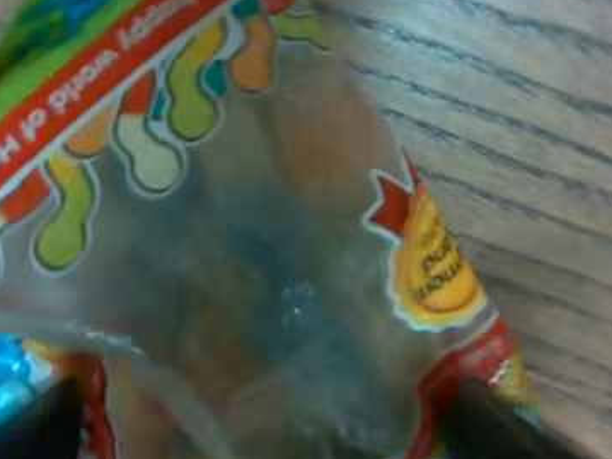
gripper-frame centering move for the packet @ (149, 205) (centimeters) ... left: 2; up: 3
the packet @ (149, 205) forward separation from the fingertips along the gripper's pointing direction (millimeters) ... 12
